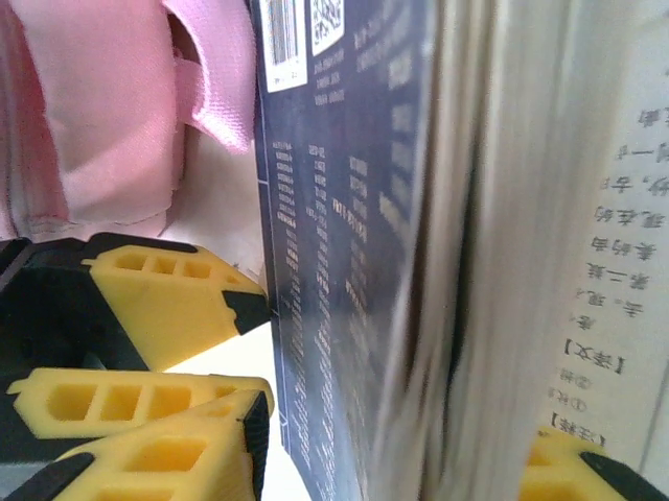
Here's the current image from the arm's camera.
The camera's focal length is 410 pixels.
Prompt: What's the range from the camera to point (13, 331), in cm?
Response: 12.8 cm

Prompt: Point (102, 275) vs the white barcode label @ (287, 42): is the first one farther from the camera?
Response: yes

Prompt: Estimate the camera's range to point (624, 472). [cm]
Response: 5.8 cm

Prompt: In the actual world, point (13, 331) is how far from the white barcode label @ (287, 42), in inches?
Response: 4.8 in

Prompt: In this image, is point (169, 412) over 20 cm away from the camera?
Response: no

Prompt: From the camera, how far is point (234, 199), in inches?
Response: 6.8 in

